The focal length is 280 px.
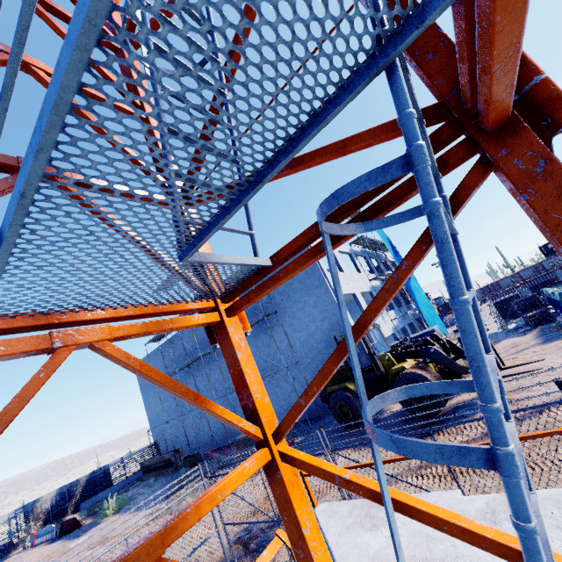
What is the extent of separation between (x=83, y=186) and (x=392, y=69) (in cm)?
235

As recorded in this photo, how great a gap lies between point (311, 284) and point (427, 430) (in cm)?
1574

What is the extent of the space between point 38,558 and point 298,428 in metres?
16.9

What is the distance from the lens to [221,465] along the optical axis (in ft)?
56.7

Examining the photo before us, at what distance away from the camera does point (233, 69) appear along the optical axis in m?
2.56

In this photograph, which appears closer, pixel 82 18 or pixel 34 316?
pixel 82 18

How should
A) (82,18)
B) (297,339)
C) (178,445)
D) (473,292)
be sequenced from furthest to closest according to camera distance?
1. (178,445)
2. (297,339)
3. (473,292)
4. (82,18)

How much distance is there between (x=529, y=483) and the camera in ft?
4.17

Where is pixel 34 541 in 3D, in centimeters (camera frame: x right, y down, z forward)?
(-1759, 1859, 2006)

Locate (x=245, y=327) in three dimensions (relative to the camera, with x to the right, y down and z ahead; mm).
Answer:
(-348, 451, 2752)

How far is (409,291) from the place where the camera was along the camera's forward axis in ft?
92.2

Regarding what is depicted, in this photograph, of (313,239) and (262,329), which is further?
(262,329)

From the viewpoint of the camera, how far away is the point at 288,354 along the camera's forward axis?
2122 centimetres

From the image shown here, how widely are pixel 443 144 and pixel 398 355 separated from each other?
12.6 m

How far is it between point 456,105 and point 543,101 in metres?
0.36

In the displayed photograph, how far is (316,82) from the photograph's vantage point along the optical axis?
95cm

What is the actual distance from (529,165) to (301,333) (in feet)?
64.6

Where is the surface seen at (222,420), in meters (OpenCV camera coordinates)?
(-0.44, 1.06, 2.13)

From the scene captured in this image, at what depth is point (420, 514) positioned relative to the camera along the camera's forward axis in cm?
164

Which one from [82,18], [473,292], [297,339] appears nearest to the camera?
[82,18]

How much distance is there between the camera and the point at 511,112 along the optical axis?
135 centimetres

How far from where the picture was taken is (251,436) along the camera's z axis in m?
2.26
